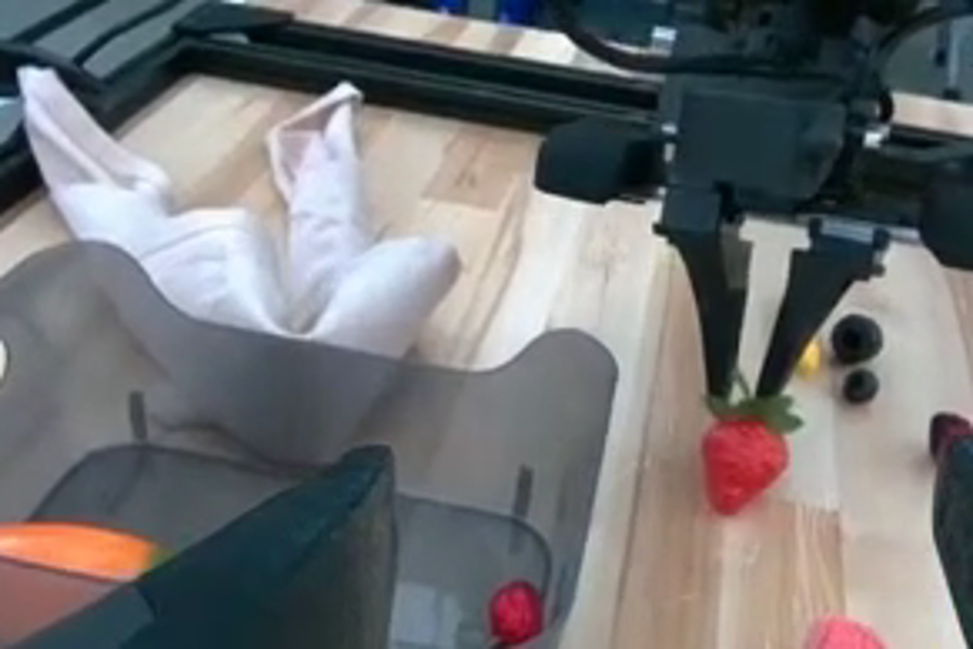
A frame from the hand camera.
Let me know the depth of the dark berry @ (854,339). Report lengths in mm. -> Maybe 501 mm.
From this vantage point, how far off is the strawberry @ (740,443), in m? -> The depth is 0.411 m.
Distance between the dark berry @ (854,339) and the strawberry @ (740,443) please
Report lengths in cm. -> Approximately 11.8 cm.
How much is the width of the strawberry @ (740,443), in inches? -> About 1.2 in across.
